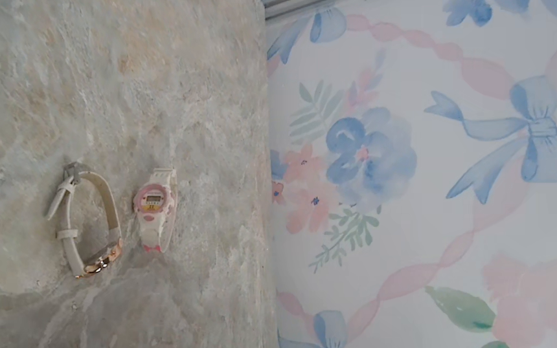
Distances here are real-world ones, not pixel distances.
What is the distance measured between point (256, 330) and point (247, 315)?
0.04 metres

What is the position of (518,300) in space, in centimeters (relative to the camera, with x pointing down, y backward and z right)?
(16.0, -61.6, 30.9)

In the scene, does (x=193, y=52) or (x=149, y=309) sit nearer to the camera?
(x=149, y=309)

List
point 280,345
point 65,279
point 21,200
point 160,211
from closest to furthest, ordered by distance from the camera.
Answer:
point 21,200 → point 65,279 → point 160,211 → point 280,345

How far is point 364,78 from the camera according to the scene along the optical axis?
745 mm

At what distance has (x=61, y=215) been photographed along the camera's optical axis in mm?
259

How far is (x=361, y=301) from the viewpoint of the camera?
67.6 centimetres

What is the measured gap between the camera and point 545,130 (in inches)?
25.95

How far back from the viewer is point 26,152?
0.24m

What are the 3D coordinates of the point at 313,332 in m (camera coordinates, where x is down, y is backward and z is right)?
(0.238, -0.686, 0.053)

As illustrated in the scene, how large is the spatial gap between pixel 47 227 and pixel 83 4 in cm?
16.3

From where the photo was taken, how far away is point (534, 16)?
2.282 feet

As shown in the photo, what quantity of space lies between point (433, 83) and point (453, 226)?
0.20m

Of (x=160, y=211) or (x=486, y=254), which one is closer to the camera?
(x=160, y=211)

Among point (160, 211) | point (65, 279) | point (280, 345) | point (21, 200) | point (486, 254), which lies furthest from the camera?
point (280, 345)

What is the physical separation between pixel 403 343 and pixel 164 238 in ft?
1.46

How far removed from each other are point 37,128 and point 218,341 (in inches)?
11.32

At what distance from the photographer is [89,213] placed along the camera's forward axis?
28.9 cm

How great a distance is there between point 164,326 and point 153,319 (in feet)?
0.05

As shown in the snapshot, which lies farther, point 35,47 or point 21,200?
point 35,47

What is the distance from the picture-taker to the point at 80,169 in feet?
0.92

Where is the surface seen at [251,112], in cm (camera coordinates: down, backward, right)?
(-8.0, -65.1, -4.4)

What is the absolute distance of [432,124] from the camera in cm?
70.2
